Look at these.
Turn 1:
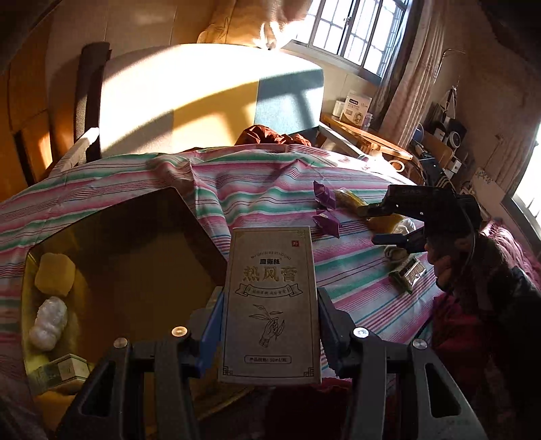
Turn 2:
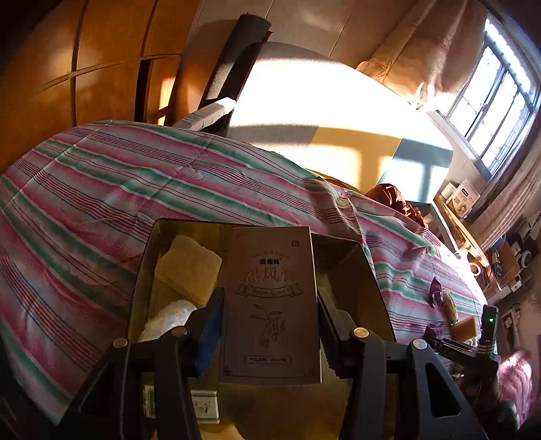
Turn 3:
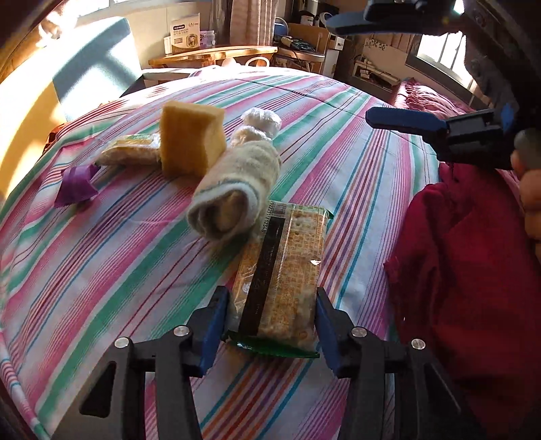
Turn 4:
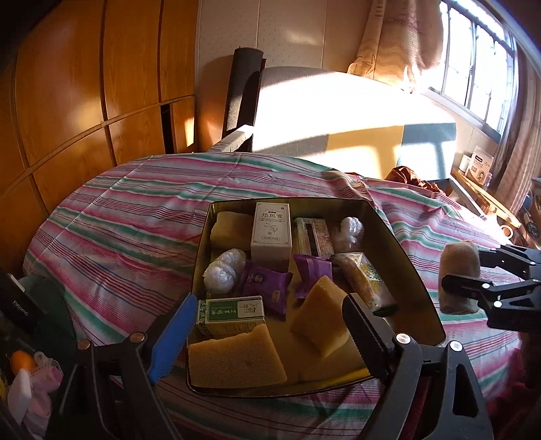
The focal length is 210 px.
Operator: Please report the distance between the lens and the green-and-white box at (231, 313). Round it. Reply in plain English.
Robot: The depth of the green-and-white box at (231, 313) is 8 in.
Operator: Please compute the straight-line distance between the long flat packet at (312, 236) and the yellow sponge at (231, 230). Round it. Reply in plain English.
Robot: The straight-line distance between the long flat packet at (312, 236) and the yellow sponge at (231, 230) is 5 in.
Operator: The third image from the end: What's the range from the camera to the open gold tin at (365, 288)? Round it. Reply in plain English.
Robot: The distance from the camera to the open gold tin at (365, 288) is 10 in.
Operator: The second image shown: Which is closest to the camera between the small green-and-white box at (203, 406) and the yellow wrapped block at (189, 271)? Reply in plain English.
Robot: Comparing how far the small green-and-white box at (203, 406) and the yellow wrapped block at (189, 271) are from the camera, the nearer is the small green-and-white box.
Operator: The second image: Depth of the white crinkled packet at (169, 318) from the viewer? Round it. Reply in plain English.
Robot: The camera depth at the white crinkled packet at (169, 318) is 6 in.
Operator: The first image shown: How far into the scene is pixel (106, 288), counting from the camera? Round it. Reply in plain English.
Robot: Pixel (106, 288) appears at a camera distance of 8 in.
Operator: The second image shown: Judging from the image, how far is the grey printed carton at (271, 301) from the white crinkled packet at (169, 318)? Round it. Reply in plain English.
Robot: The distance of the grey printed carton at (271, 301) from the white crinkled packet at (169, 318) is about 4 in.
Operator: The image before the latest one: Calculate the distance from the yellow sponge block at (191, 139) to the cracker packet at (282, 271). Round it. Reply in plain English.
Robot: The distance separating the yellow sponge block at (191, 139) and the cracker packet at (282, 271) is roughly 5 in.
